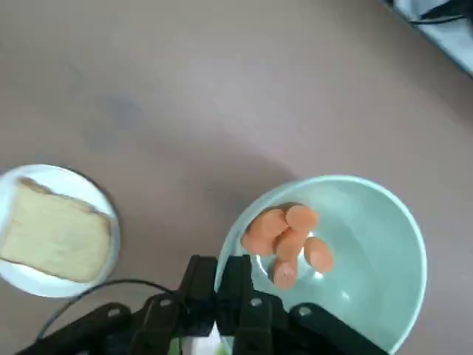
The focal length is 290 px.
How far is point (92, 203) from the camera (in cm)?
38.8
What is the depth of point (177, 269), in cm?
40.4
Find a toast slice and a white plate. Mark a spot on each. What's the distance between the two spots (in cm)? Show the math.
Toast slice: at (56, 234), depth ≈ 37.9 cm
White plate: at (66, 183), depth ≈ 38.6 cm
Offset across the image ≈ 7.0 cm
Depth offset = 38.6 - 37.9 = 0.7 cm
Straight-line distance = √(offset across the image² + depth offset²) = √(7.0² + 0.7²) = 7.0 cm
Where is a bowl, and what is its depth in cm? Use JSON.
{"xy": [373, 290], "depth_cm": 16.8}
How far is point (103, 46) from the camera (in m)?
0.365
